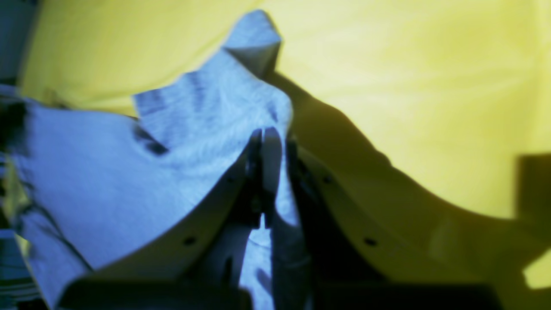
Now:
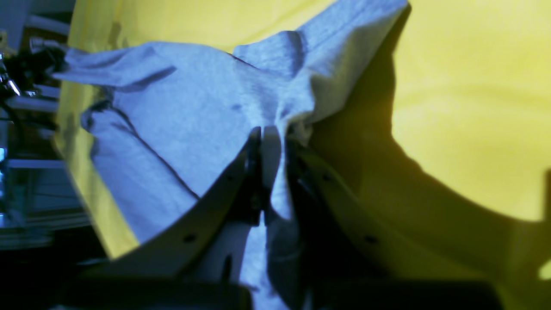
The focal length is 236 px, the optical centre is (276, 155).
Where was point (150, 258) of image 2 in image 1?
on the gripper
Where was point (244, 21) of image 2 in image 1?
[171, 60]
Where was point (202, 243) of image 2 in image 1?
on the gripper
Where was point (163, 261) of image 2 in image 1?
on the gripper
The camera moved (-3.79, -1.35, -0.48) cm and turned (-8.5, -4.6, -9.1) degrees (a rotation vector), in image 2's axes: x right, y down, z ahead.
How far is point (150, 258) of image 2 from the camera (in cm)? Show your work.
Match in image 1: it moves with the camera, so can't triangulate
Depth by eye ≈ 5.1 cm
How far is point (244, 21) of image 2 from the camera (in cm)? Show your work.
Match in image 1: (171, 60)
Lens distortion: small
Without the rotation = (171, 60) rotated by (8.5, 4.6, 9.1) degrees = (205, 5)
Parallax in x = 205 - 244 = -39 px
Pixels from centre = 205 - 276 = -71 px
Depth = (focal length × move right - pixels from centre × move ahead) / parallax = (236 × (-3.79) - (-71) × (-0.48)) / (-39) = (-894.44 - 34.08) / (-39) = -928.52 / (-39) = 23.8 cm
